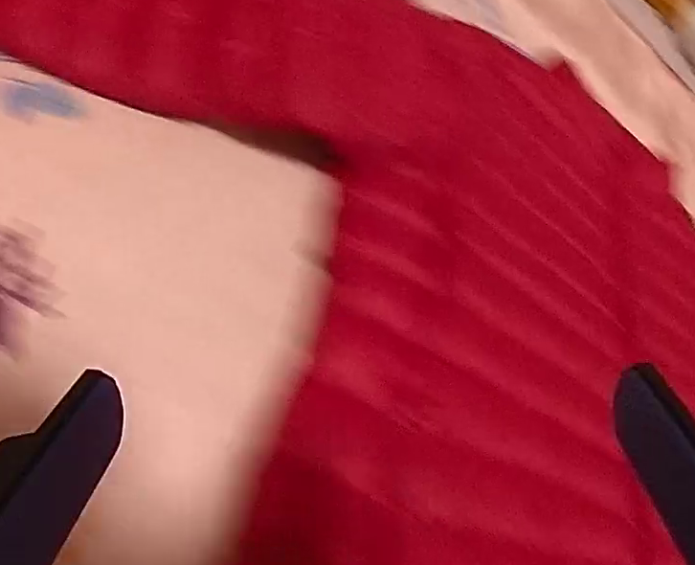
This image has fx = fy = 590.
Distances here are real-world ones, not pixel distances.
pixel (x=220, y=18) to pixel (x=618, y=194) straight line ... 33 cm
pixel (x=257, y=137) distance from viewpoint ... 29 cm
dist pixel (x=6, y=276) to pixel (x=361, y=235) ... 15 cm
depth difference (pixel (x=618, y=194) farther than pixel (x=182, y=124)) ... 17 cm
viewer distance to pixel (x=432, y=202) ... 29 cm
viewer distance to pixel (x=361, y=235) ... 27 cm
